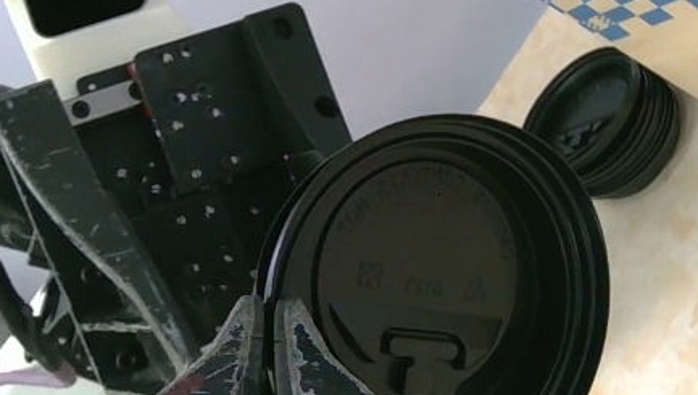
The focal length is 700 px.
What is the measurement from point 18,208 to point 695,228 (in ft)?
1.200

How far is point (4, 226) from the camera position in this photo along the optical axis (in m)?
0.295

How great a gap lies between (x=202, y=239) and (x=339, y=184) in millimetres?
84

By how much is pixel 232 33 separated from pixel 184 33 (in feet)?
0.099

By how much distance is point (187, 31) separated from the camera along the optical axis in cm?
25.7

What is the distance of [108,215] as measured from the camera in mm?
192

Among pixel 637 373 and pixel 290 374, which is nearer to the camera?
pixel 290 374

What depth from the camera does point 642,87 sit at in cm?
42.9

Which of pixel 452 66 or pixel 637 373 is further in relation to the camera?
pixel 452 66

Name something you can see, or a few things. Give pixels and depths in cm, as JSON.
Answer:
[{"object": "round black plastic lid", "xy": [447, 250], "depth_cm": 17.5}]

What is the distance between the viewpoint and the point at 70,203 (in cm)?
19.3

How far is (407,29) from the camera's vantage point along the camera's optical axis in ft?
2.205

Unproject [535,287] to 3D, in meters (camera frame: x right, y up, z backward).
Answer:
(0.047, -0.023, -0.182)

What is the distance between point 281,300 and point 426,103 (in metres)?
0.593

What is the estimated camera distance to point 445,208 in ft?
0.568

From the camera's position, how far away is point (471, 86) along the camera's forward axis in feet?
2.358

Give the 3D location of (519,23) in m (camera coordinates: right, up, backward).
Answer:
(0.164, 0.168, -0.694)

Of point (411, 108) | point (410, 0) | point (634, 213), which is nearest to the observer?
point (634, 213)
